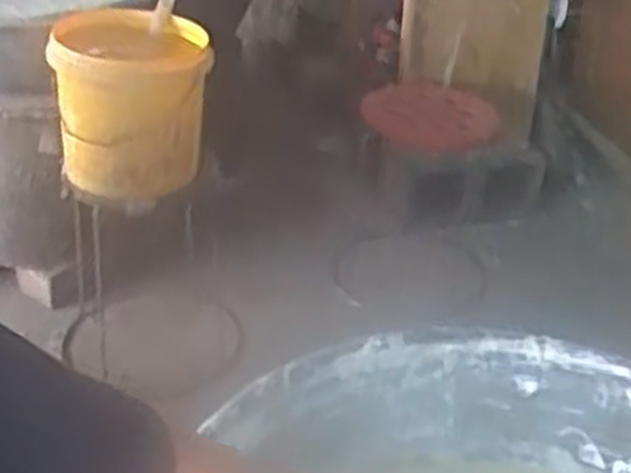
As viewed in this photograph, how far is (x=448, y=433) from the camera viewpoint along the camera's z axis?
1026mm

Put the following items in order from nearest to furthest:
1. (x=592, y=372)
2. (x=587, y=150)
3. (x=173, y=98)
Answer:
(x=592, y=372) → (x=173, y=98) → (x=587, y=150)

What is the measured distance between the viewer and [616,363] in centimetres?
96.7

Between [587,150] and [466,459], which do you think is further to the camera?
[587,150]

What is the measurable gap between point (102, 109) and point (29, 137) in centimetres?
38.7

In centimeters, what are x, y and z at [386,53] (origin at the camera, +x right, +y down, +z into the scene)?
(17.6, -45.4, 250.4)

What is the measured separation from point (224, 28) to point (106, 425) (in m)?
1.95

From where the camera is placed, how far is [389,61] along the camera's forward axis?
8.321ft

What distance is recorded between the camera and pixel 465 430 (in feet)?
3.35

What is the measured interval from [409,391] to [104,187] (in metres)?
0.92

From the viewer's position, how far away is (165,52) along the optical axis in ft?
5.85

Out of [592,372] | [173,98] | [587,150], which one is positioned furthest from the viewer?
[587,150]

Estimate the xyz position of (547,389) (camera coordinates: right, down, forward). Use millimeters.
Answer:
(233, 155, 1005)

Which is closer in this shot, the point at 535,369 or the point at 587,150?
the point at 535,369

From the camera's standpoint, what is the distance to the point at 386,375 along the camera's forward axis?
0.99 m

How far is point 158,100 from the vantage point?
1706 mm

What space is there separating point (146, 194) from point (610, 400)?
3.155ft

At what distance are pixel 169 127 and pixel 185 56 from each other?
0.14 meters

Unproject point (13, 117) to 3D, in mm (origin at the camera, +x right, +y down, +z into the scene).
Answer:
(-568, -228, 2005)

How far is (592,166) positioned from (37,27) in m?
1.50

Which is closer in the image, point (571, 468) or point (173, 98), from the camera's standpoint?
point (571, 468)

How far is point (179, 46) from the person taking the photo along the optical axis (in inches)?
71.25

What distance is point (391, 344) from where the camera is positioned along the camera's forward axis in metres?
0.97
